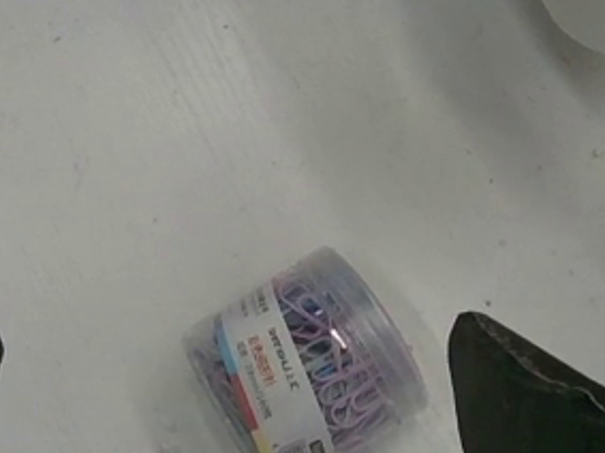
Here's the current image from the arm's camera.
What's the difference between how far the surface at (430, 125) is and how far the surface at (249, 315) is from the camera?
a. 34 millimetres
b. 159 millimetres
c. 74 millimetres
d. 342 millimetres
c
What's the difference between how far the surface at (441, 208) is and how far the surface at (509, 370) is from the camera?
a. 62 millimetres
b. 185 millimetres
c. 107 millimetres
b
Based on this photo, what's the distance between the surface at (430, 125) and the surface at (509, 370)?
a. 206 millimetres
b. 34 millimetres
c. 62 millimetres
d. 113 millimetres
a
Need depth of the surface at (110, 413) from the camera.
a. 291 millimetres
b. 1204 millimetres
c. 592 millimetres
a
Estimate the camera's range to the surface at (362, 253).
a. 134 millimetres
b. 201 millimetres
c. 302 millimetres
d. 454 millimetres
c
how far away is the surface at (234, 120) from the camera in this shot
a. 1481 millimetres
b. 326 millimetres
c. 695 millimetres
b
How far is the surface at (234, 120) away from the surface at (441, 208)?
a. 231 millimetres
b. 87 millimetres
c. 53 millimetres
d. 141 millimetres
b
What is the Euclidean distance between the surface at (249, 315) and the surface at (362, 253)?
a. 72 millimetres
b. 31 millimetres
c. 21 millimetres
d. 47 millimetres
a
